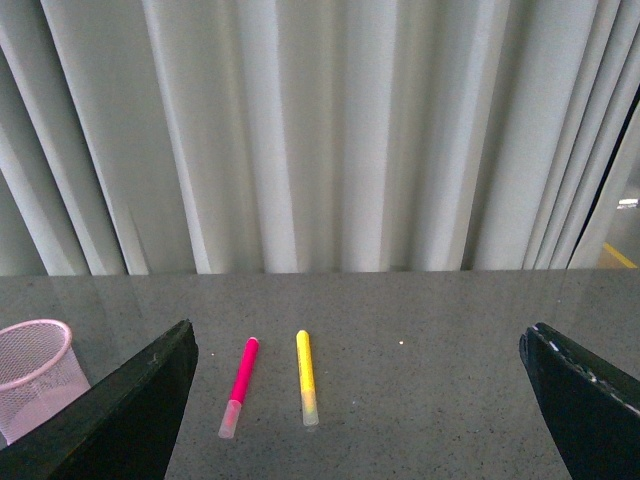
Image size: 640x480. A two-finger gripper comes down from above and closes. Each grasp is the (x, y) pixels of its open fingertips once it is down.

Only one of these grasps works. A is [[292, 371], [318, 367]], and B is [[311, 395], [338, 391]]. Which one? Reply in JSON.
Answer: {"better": "A", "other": "finger_hits_object"}

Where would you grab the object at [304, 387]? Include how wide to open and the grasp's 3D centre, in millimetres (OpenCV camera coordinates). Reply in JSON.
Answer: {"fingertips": [[291, 374], [321, 371]], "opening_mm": 36, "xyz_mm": [-17, 151, 470]}

